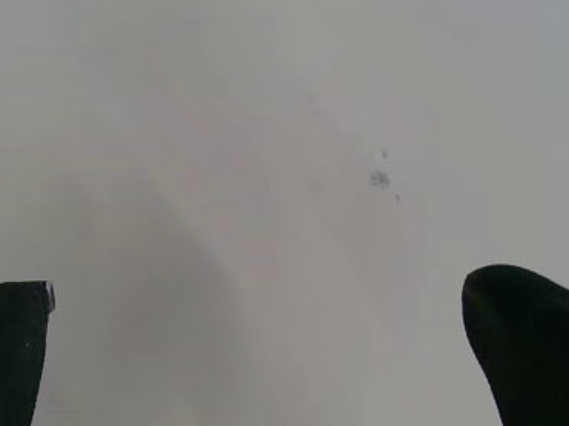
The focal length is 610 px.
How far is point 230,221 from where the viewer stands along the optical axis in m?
0.167

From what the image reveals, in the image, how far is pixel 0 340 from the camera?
0.075 m

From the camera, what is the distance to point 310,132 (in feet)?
0.671

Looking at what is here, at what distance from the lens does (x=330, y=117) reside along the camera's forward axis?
0.214 m

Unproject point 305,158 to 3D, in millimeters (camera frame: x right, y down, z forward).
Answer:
(7, -17, 196)

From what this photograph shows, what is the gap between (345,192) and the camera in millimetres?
194

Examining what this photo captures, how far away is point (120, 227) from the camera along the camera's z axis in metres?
0.149

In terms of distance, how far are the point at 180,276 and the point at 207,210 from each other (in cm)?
2.3

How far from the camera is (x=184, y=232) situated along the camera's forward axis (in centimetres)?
15.8

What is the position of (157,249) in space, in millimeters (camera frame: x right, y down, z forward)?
(-32, 9, 151)

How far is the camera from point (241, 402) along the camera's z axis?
14.0cm

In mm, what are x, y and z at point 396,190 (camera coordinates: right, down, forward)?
(36, -7, 204)

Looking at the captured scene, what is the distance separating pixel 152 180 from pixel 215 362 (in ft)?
0.173

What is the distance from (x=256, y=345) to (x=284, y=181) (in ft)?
0.184

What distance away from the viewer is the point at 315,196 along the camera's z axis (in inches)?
7.36
